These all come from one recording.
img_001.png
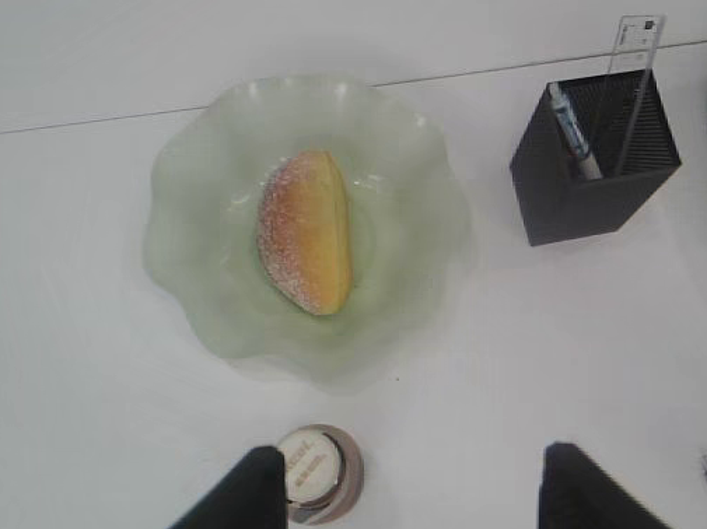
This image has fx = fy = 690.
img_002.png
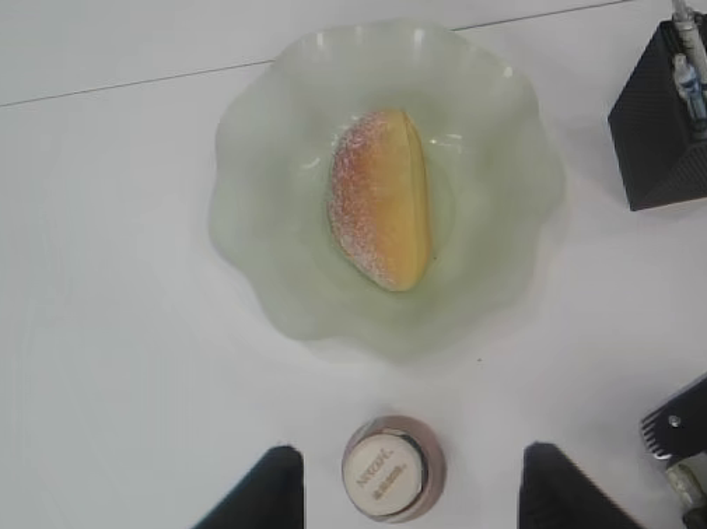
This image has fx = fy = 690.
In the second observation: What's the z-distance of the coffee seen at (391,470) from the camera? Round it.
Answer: Somewhere near 11 inches.
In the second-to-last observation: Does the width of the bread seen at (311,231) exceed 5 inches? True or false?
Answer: False.
